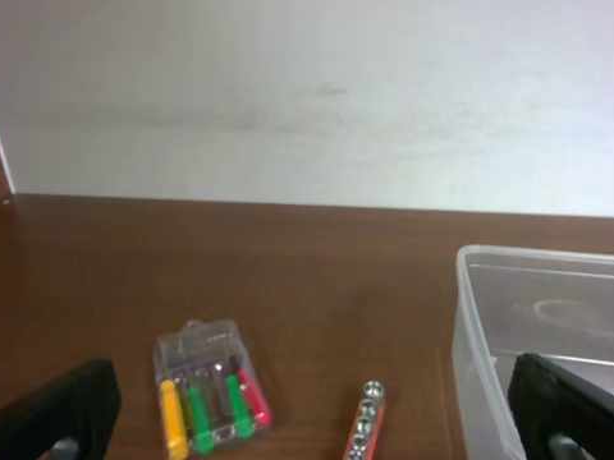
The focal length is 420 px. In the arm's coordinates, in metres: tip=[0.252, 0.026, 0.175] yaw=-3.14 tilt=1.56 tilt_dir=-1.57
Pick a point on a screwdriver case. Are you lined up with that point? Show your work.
Screwdriver case: at (209, 386)
Going straight down, the gripper lands: below the image
Error right in the image ≈ -0.081 m
Error up in the image ≈ 0.162 m
Image right, in the arm's axes = (cos(yaw), sin(yaw)) = (cos(-3.14), sin(-3.14)) = (-1.000, -0.002)
Image up, in the arm's axes = (-sin(yaw), cos(yaw)) = (0.002, -1.000)
Move = error right × image right + error up × image up = -0.081 × (-1.000, -0.002) + 0.162 × (0.002, -1.000) = (0.081, -0.162) m
Goal = tip + move = (0.252, 0.026) + (0.081, -0.162) = (0.333, -0.136) m
Length of the move = √(0.081² + (-0.162)²) = 0.181 m
Lined up (within 0.02 m)? 0.181 ≥ 0.02, so no
